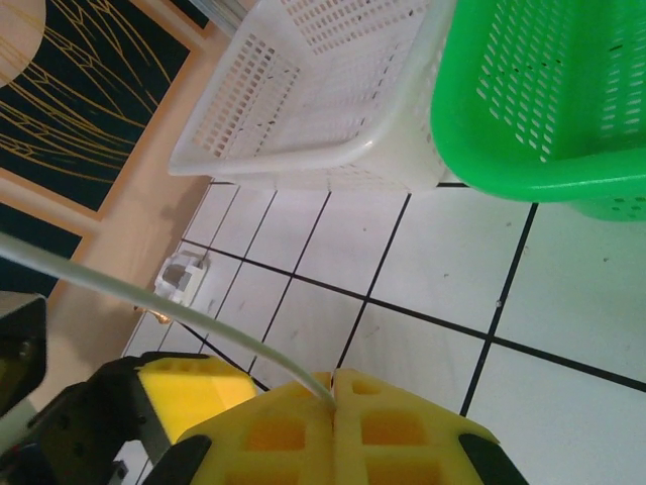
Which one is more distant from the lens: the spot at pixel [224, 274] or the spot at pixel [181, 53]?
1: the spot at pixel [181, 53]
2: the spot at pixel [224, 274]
1
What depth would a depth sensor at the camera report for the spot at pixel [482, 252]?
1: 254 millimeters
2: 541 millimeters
1
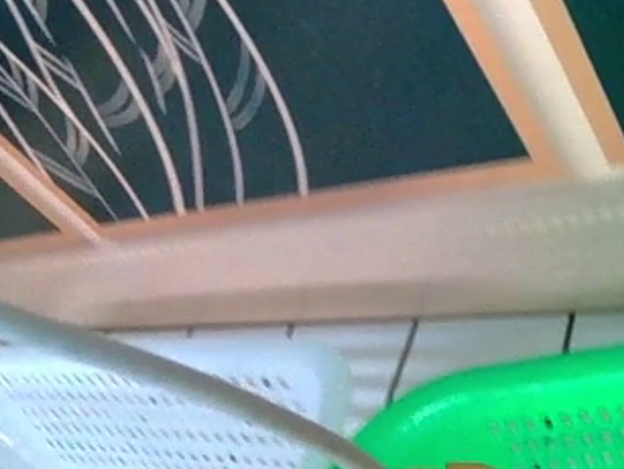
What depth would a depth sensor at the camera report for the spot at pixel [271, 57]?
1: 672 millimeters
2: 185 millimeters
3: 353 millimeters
3
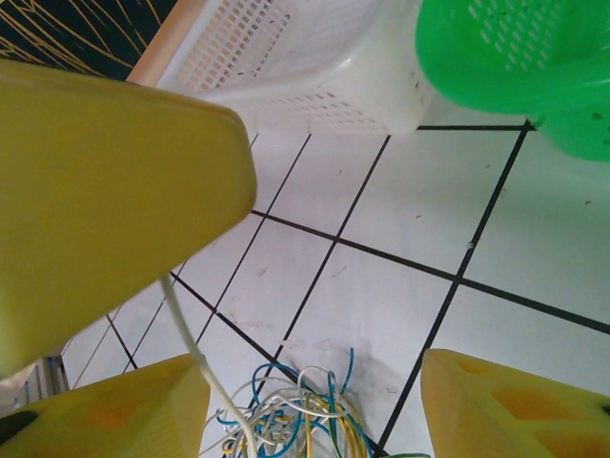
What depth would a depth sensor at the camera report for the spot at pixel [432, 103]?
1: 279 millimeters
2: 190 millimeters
1
